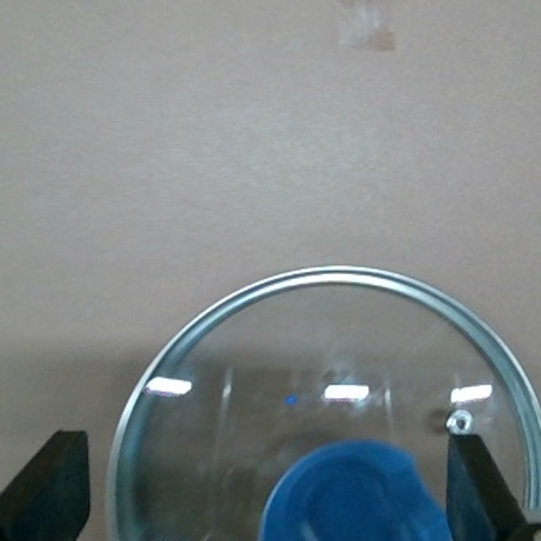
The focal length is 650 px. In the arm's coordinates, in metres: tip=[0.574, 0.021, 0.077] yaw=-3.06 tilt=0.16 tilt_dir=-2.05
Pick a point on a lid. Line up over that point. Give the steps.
Lid: pixel (272, 349)
Going straight down, the gripper lands at: (265, 377)
Offset right in the image ≈ 0.003 m
Offset up in the image ≈ 0.011 m
Image right, in the arm's axes = (cos(yaw), sin(yaw)) = (cos(-3.06), sin(-3.06)) = (-0.997, -0.082)
Image up, in the arm's axes = (-sin(yaw), cos(yaw)) = (0.082, -0.997)
Move = offset right · image right + offset up · image up = 0.003 · (-0.997, -0.082) + 0.011 · (0.082, -0.997) = (-0.002, -0.011) m
New position = tip + move = (0.574, 0.021) + (-0.002, -0.011) = (0.572, 0.010) m
Length of the move = √((-0.002)² + (-0.011)²) = 0.011 m
Lined up before moving (within 0.02 m)? 0.011 < 0.02, so yes
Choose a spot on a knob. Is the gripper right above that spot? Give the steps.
Knob: pixel (355, 533)
Going straight down, the gripper lands at: (265, 377)
Offset right in the image ≈ 0.026 m
Offset up in the image ≈ -0.038 m
Image right, in the arm's axes = (cos(yaw), sin(yaw)) = (cos(-3.06), sin(-3.06)) = (-0.997, -0.082)
Image up, in the arm's axes = (-sin(yaw), cos(yaw)) = (0.082, -0.997)
Move = offset right · image right + offset up · image up = 0.026 · (-0.997, -0.082) + (-0.038) · (0.082, -0.997) = (-0.029, 0.036) m
New position = tip + move = (0.574, 0.021) + (-0.029, 0.036) = (0.545, 0.057) m
Length of the move = √((-0.029)² + 0.036²) = 0.046 m
Lined up (within 0.02 m)? 0.046 ≥ 0.02, so no
